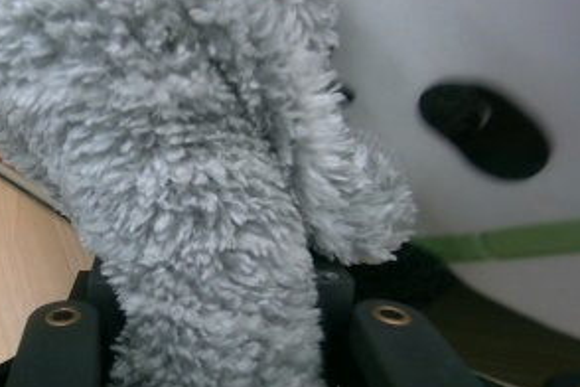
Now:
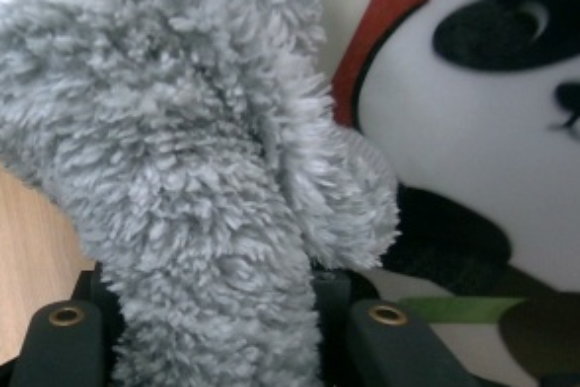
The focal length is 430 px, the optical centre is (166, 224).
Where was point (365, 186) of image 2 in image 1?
moved
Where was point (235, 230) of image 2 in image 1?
moved
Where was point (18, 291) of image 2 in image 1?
out of view
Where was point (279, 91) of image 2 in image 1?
moved
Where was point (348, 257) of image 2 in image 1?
moved
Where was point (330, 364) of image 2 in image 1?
on the gripper
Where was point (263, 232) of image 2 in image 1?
moved
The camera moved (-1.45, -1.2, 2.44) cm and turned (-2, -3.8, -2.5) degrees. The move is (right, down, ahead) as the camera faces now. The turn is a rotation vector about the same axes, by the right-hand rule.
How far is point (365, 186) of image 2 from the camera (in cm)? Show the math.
Same point in image 1: it moved, so can't triangulate
Depth ≈ 8.0 cm
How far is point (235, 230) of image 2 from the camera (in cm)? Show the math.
Same point in image 1: it moved, so can't triangulate
Depth ≈ 7.3 cm
